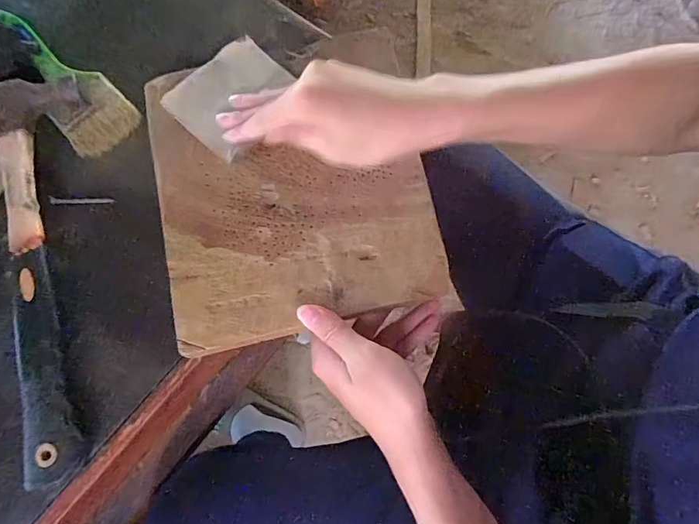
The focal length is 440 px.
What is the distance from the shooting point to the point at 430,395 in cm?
42.4

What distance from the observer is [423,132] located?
0.325 m

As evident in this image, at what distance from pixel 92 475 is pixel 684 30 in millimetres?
1679

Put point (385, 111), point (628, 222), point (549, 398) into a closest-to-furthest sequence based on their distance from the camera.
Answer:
point (385, 111) → point (549, 398) → point (628, 222)

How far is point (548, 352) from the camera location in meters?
0.424

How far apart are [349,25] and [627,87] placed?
109.5cm

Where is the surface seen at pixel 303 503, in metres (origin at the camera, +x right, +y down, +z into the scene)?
(-0.050, 0.262, 0.465)

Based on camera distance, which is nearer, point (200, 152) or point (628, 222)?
point (200, 152)

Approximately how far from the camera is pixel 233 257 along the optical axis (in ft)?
1.148

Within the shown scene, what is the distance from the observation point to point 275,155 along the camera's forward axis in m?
0.377

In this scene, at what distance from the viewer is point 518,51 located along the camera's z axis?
4.207 ft

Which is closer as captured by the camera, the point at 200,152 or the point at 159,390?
the point at 159,390

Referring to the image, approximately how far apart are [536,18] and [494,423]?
4.292 ft

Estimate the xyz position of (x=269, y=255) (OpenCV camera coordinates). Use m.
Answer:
(-0.064, -0.005, 0.350)

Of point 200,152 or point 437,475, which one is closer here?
point 437,475

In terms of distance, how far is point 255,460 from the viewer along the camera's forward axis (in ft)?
1.612

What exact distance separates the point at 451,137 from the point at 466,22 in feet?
3.888

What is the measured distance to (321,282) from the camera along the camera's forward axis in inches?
13.61

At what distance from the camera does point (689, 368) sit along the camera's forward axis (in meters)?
0.353

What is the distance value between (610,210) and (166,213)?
3.859ft

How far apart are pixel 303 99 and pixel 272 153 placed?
70 mm

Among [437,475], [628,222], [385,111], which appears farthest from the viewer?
[628,222]

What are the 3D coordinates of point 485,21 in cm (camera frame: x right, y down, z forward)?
(40.2, -71.1, 130.3)
